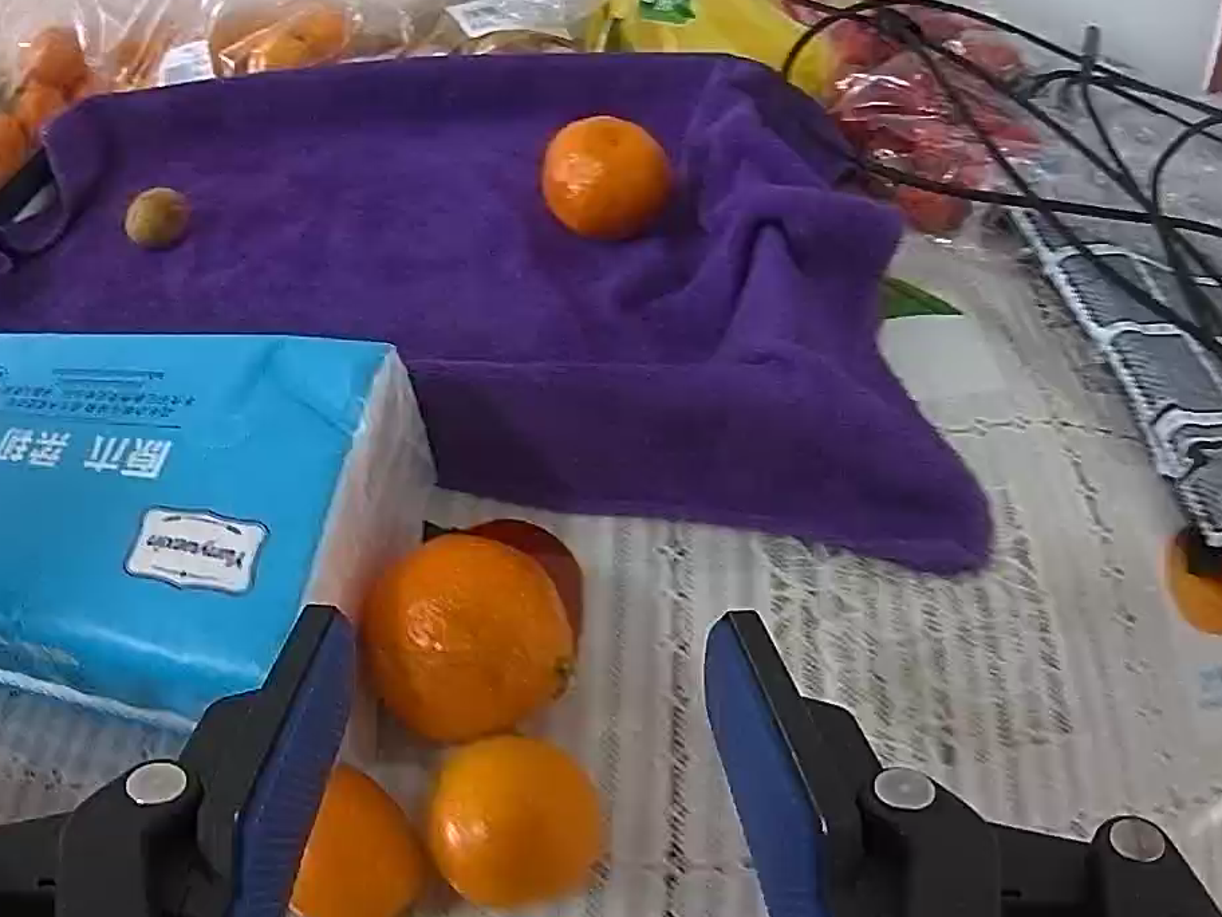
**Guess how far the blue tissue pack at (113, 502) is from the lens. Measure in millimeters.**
approx. 151 millimeters

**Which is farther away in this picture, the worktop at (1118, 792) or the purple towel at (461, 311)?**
the purple towel

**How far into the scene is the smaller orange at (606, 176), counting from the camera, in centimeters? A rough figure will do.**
approx. 27 centimeters

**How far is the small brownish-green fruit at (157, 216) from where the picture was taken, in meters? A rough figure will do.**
approx. 0.31 meters

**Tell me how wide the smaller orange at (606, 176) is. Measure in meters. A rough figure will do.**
approx. 0.05 meters

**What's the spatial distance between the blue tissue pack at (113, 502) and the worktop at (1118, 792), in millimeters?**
approx. 233 millimeters

